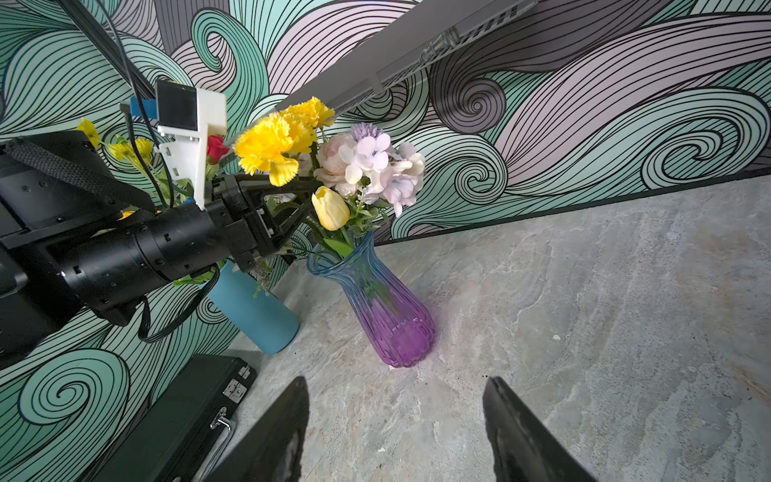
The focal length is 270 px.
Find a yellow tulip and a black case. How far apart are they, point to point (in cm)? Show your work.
Yellow tulip: at (330, 206), depth ≈ 27.0 cm
Black case: at (162, 452), depth ≈ 46.7 cm
Offset across the image ≈ 50.6 cm
Depth offset = 46.7 − 27.0 = 19.7 cm
Straight-line distance = √(offset across the image² + depth offset²) = √(50.6² + 19.7²) = 54.3 cm
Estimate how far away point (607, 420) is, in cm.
28.7
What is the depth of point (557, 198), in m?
0.557
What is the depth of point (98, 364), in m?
0.579
